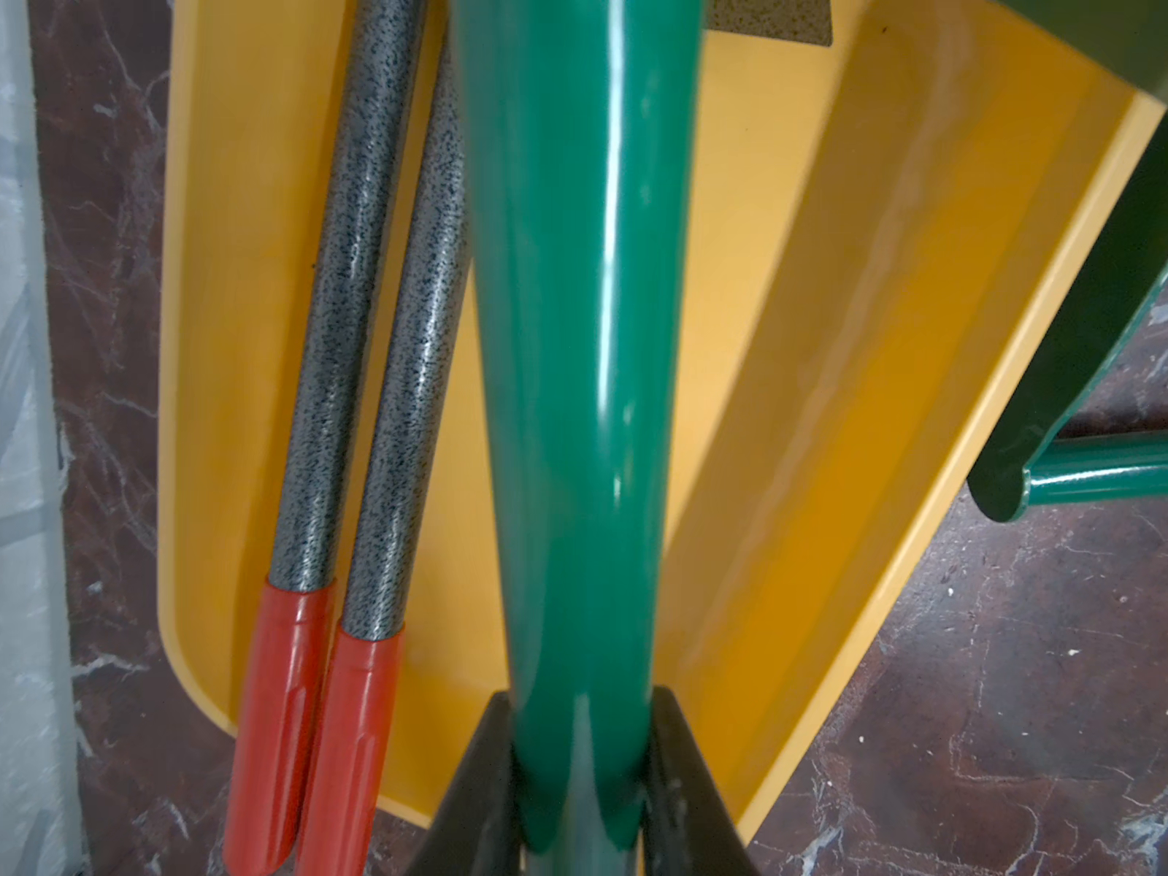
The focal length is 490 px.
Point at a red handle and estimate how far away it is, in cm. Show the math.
Pixel: (282, 664)
Opposite edges: (238, 725), (312, 736)
Apparent span = √((312 - 238)² + (736 - 725)²) = 75 px
Physical span ≈ 2.7 cm
Distance = focal length · physical span / apparent span = 490 · 2.7 / 75 = 17.6 cm
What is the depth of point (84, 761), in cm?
35.0
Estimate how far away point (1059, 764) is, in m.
0.232
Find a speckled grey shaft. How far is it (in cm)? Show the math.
Pixel: (385, 44)
Opposite edges: (313, 288), (375, 298)
Apparent span = √((375 - 313)² + (298 - 288)²) = 63 px
Physical span ≈ 2.1 cm
Distance = focal length · physical span / apparent span = 490 · 2.1 / 63 = 16.3 cm
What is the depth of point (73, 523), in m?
0.294
